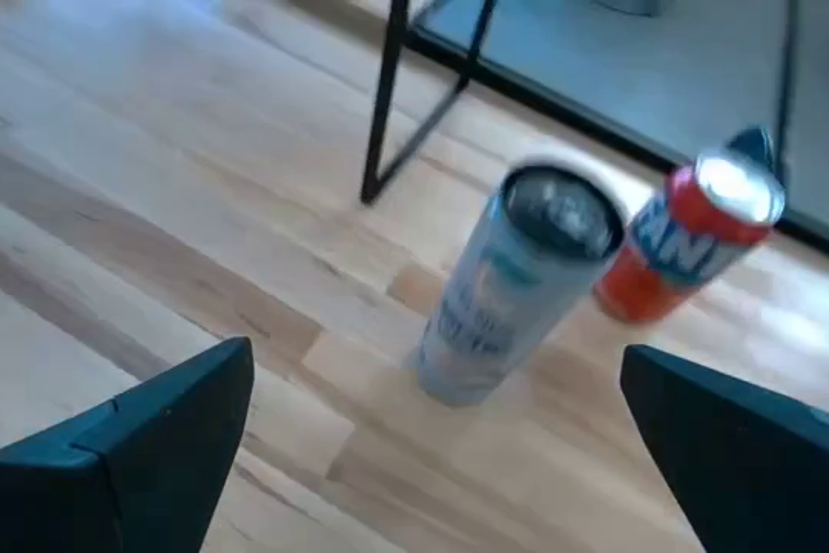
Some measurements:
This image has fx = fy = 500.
Along the gripper's own axes, the tall can at 548,235 is offset from the fingertips by 4.7cm to the right, 0.3cm up and 9.1cm forward.
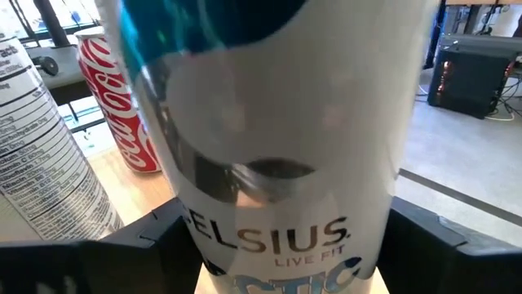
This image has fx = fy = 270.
Along the gripper's own axes, the red Coca-Cola can is offset from the fingertips by 12.5cm to the left, 3.0cm up and 10.0cm forward.
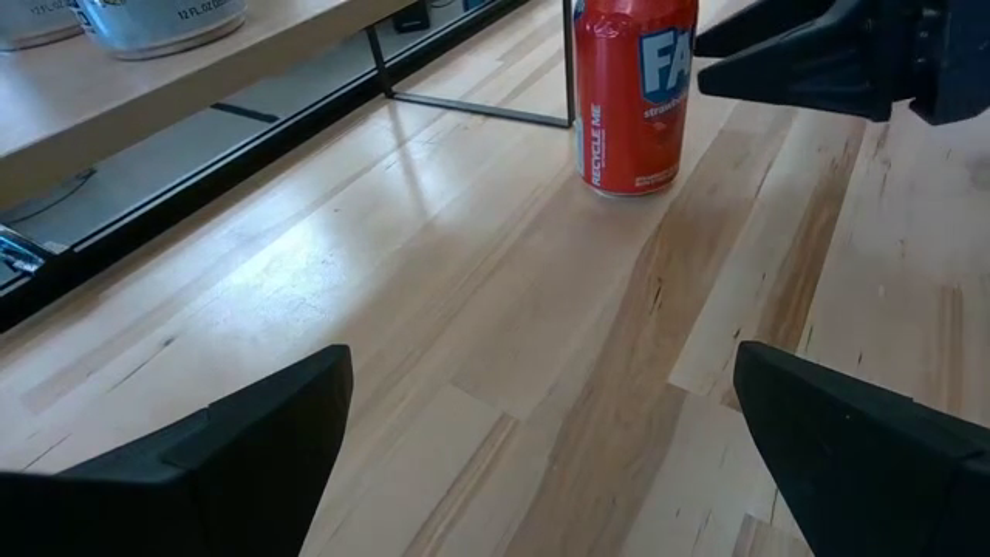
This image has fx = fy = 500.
Along the gripper's own axes, the can at 143,30 is offset from the fingertips by 13.3cm to the left, 7.9cm up and 9.3cm forward.
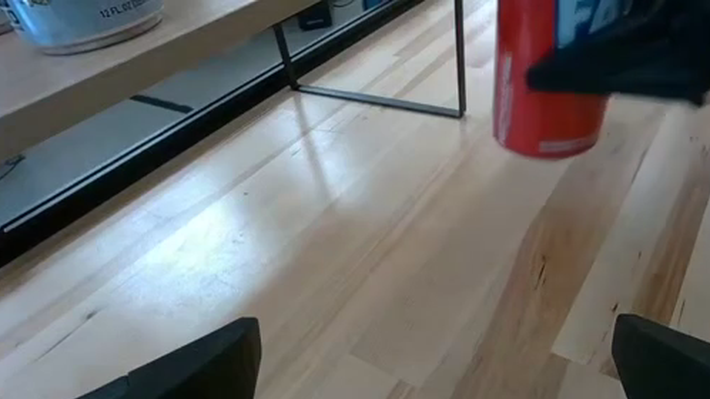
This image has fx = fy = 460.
Along the gripper's own axes, the can at 67,26 is offset from the fingertips by 13.3cm to the left, 7.9cm up and 9.3cm forward.
